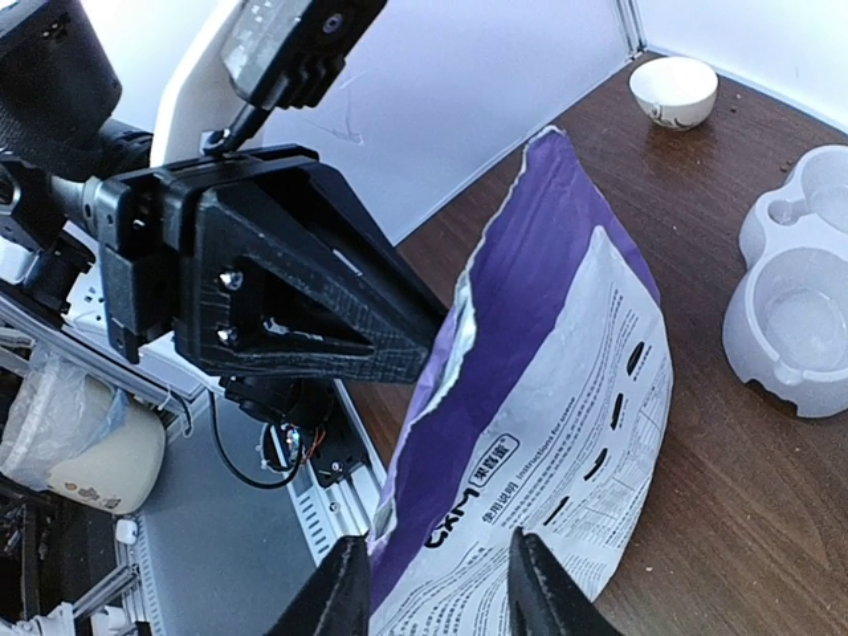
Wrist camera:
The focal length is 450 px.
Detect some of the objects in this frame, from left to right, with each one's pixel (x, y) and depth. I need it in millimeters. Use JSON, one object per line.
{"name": "white trash bin", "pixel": [77, 437], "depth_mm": 495}
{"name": "white bowl", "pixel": [676, 93], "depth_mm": 485}
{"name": "white plastic tray", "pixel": [786, 322], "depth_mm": 330}

